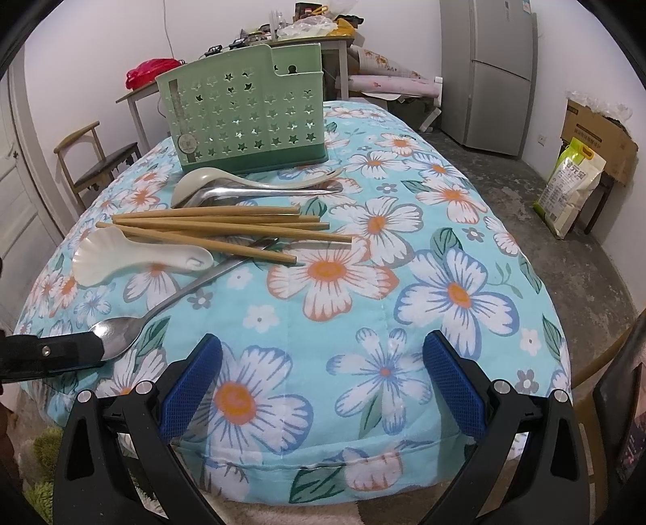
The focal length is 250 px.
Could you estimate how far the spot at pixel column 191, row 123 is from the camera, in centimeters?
About 20.8 centimeters

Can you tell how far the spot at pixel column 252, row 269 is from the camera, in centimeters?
About 15.1 centimeters

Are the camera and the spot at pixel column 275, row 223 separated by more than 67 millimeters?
Yes

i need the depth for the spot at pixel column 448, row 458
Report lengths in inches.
About 2.8 inches

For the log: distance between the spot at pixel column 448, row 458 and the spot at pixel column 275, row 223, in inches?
About 6.6 inches

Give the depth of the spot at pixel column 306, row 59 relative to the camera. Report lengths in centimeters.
About 20.6 centimeters

